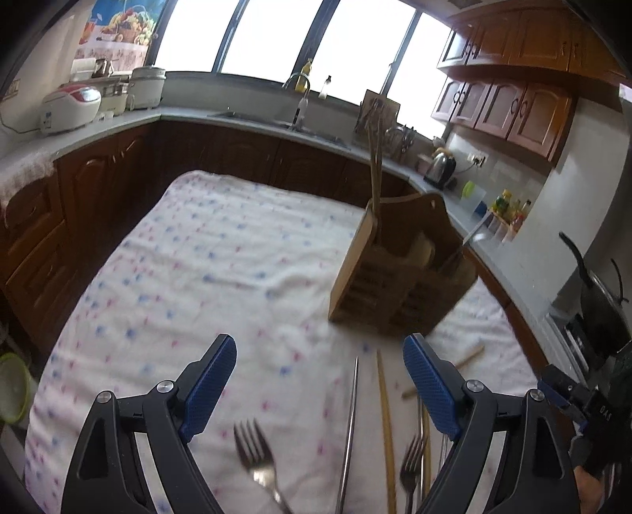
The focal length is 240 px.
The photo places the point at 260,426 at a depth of 7 inches.
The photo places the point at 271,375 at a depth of 9 inches.
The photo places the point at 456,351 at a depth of 13 inches.
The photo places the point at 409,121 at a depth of 64 inches.
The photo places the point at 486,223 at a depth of 40 inches.
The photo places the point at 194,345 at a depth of 8 inches.
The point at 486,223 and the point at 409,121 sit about 46 inches from each other.
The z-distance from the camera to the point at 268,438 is 7 inches.
